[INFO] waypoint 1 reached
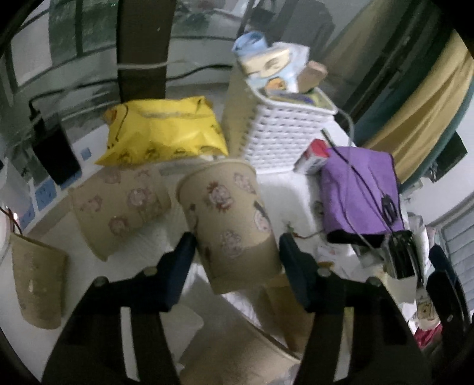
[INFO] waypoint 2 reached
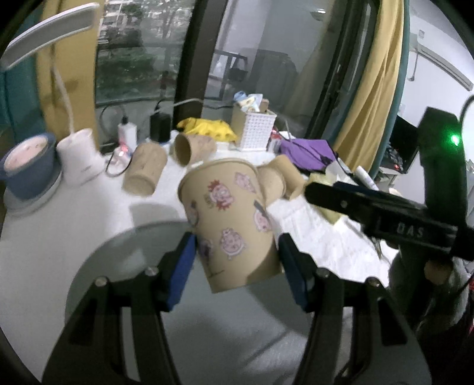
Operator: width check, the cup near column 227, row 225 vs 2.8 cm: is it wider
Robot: yep
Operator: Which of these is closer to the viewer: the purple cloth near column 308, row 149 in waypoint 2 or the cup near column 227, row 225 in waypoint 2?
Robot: That would be the cup.
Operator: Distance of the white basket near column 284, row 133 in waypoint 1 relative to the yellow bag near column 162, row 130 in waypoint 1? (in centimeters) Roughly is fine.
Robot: ~12 cm
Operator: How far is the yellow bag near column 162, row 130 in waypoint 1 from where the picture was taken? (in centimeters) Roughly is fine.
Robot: About 16 cm from the camera.
